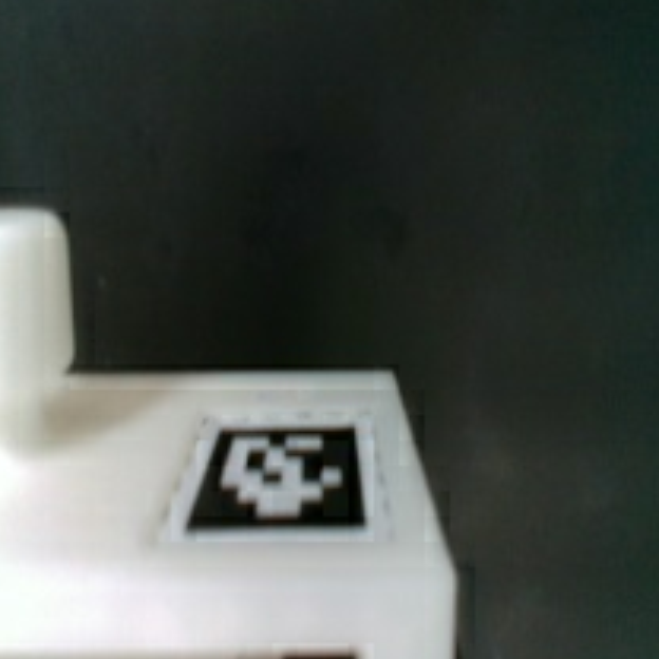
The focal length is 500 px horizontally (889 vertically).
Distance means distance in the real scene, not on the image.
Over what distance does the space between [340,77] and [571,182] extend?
60 millimetres

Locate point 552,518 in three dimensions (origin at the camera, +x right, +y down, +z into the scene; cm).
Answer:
(6.3, 3.0, 14.3)

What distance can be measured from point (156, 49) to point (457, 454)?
0.098 meters

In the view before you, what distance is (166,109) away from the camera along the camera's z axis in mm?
123

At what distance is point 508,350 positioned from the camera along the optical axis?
0.134m

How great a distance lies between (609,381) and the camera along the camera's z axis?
0.135 m

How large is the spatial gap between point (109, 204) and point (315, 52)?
0.184 feet

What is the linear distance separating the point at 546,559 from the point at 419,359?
52mm

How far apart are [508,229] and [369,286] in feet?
0.119

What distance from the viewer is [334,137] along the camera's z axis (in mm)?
124

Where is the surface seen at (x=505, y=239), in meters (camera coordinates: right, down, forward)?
(0.045, -0.013, 0.129)

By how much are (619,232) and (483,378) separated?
39 mm

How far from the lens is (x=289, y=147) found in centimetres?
12.4

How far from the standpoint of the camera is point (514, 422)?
13.8 centimetres

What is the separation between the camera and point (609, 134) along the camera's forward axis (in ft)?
0.407

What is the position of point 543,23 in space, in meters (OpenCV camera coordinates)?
(0.051, -0.041, 0.120)

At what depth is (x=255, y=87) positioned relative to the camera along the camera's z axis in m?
0.122

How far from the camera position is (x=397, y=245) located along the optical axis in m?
0.129
